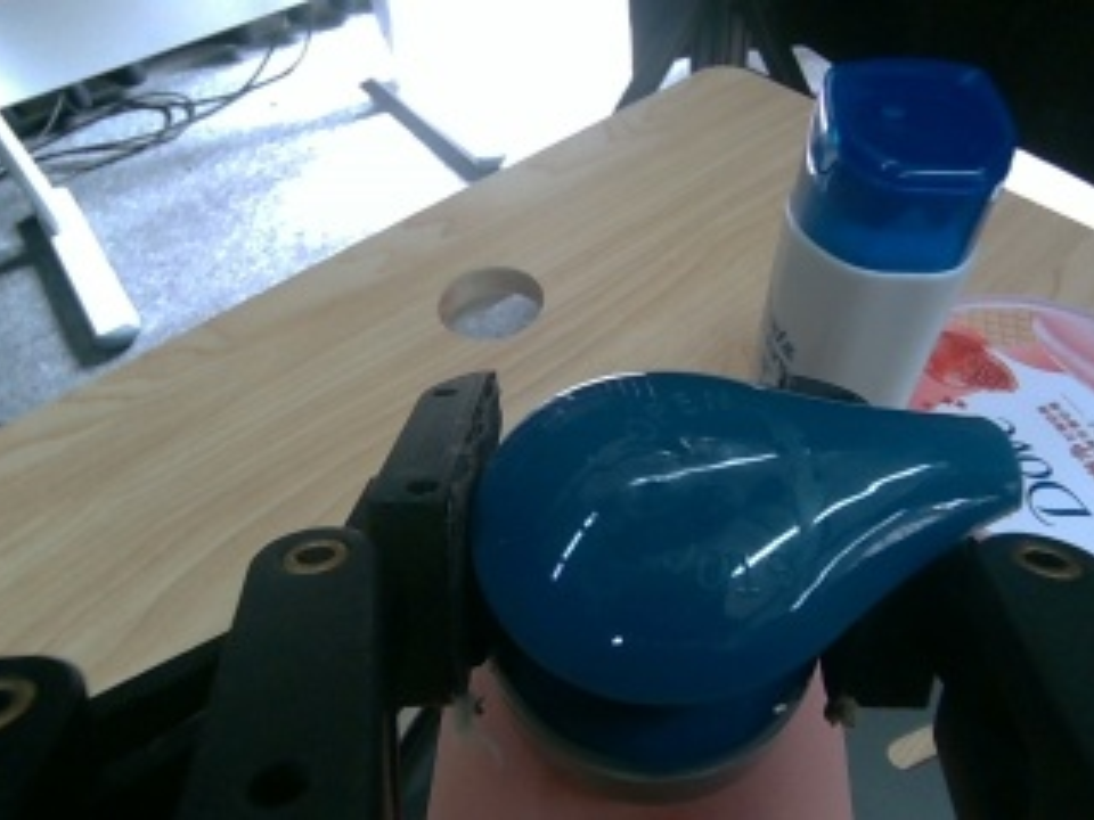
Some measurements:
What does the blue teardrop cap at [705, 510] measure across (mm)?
32 mm
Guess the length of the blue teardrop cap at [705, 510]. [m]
0.050 m
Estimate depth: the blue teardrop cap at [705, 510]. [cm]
7.3 cm
